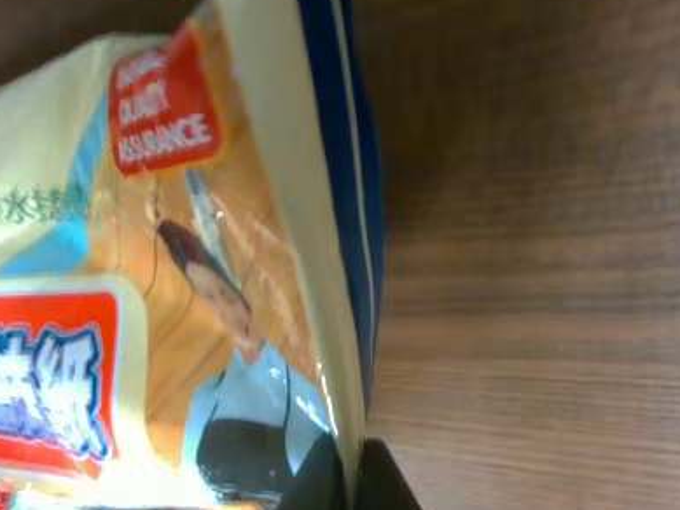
Input: For the surface at column 596, row 170 and the surface at column 28, row 4, whose distance to the camera is larger?
Output: The farther one is the surface at column 28, row 4.
Input: Please tell me whether the surface at column 582, row 470 or the surface at column 586, row 88 is farther from the camera.
Output: The surface at column 582, row 470, it's more distant.
Input: Compute the depth of the surface at column 582, row 399 in camera coordinates.
Output: It's 11.0 centimetres away.
Input: Let me know the depth of the surface at column 418, row 482.
Output: Depth: 14.4 centimetres.
Input: What distance separates the surface at column 420, row 264 from the camera?
Output: That's 11.6 centimetres.
